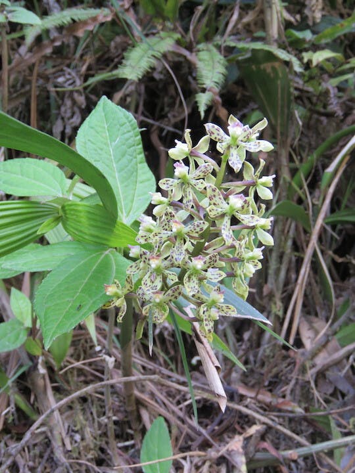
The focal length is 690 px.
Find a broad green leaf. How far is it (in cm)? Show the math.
Location: (118, 157)
Edge pixels: (97, 104), (139, 215)
Size in the image = sqrt((139 - 97)^2 + (215 - 104)^2) = 119 px
Real size ≈ 9.2 cm
Depth = focal length * real size / size in the image = 690 * 9.2 / 119 = 53.3 cm
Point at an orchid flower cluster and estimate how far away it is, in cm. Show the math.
Location: (200, 229)
Edge pixels: (157, 322), (263, 119)
Size in the image = sqrt((263 - 157)^2 + (322 - 119)^2) = 229 px
Real size ≈ 15.6 cm
Depth = focal length * real size / size in the image = 690 * 15.6 / 229 = 47.0 cm
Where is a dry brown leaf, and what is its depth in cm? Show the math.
Location: (210, 366)
Edge pixels: (194, 322), (225, 409)
Size in the image = sqrt((225 - 194)^2 + (409 - 322)^2) = 92 px
Real size ≈ 6.8 cm
Depth = focal length * real size / size in the image = 690 * 6.8 / 92 = 51.0 cm
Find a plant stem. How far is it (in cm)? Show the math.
Location: (108, 389)
Edge pixels: (108, 309), (114, 464)
Size in the image = sqrt((114 - 108)^2 + (464 - 309)^2) = 155 px
Real size ≈ 13.5 cm
Depth = focal length * real size / size in the image = 690 * 13.5 / 155 = 60.1 cm
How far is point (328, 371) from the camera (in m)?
0.732
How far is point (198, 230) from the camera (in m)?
0.463
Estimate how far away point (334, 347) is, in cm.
73.8
